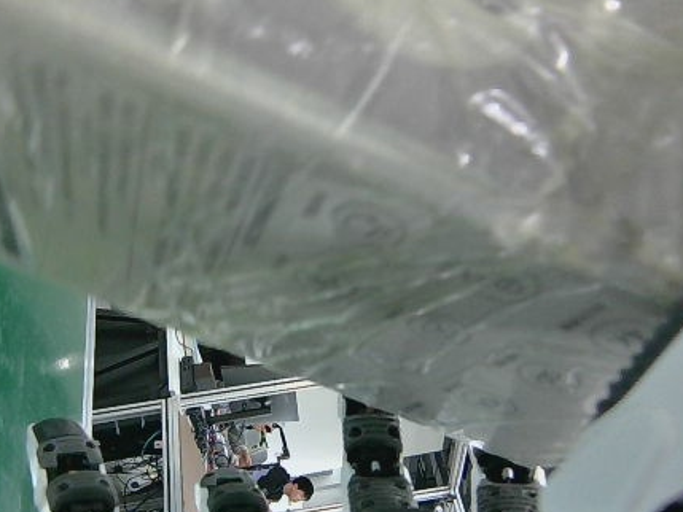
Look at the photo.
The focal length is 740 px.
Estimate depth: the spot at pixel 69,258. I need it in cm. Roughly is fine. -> 18 cm
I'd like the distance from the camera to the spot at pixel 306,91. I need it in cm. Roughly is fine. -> 14 cm
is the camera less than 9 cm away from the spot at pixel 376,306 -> nope
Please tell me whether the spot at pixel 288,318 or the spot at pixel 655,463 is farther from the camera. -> the spot at pixel 288,318
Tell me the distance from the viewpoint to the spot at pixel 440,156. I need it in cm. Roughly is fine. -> 14 cm
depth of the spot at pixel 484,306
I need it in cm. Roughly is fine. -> 16 cm
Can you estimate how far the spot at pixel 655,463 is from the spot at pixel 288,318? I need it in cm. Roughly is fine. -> 11 cm
